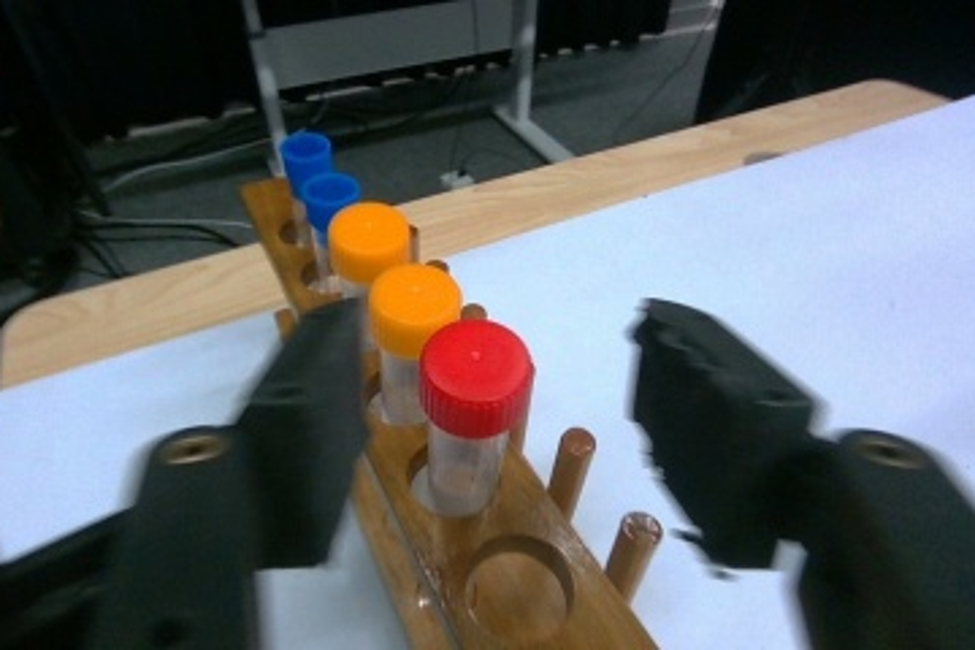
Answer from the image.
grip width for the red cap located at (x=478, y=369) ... 2.1 centimetres
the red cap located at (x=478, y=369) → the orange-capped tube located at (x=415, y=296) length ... 2.7 centimetres
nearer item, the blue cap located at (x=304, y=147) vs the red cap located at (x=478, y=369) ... the red cap
